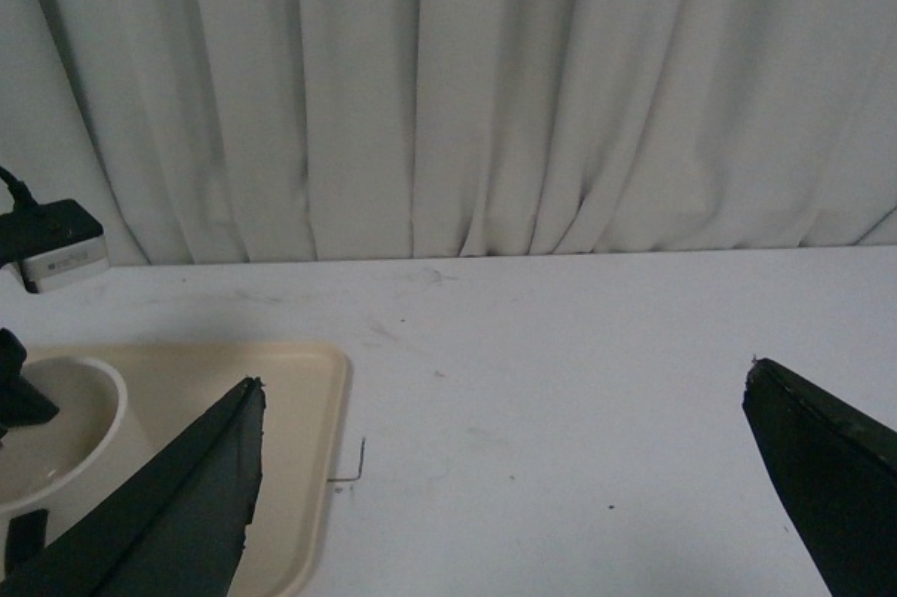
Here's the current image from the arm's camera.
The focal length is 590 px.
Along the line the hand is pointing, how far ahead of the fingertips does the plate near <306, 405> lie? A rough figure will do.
25 centimeters
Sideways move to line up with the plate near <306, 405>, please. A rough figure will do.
Left by 10 centimeters
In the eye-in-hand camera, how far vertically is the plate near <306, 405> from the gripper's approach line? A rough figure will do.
Down by 25 centimeters
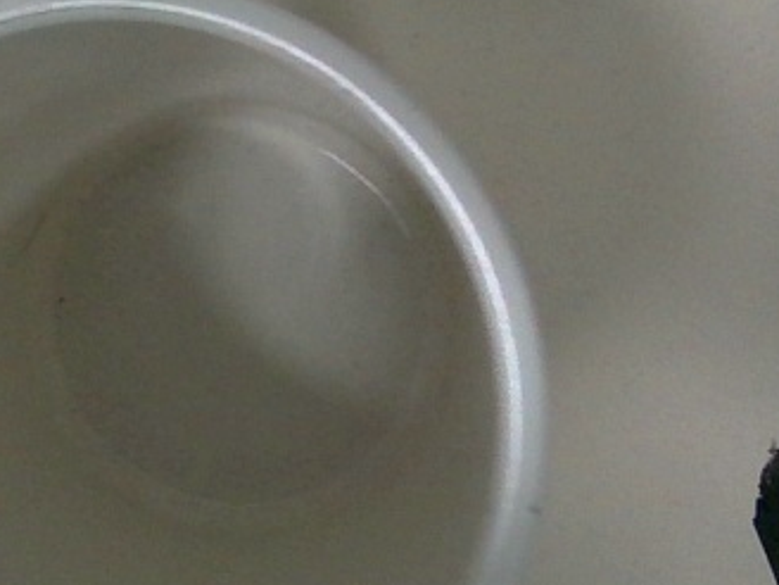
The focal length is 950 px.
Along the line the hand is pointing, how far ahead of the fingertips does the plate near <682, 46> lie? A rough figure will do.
10 centimeters
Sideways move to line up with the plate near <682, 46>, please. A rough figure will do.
Right by 7 centimeters
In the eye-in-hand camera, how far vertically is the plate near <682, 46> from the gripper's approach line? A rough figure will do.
Up by 2 centimeters
